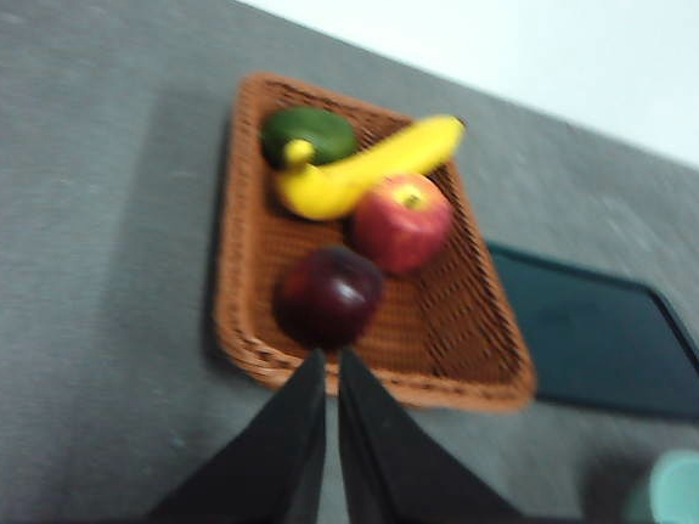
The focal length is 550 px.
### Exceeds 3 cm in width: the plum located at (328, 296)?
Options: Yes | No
Yes

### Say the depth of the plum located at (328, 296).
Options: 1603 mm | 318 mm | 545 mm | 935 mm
318 mm

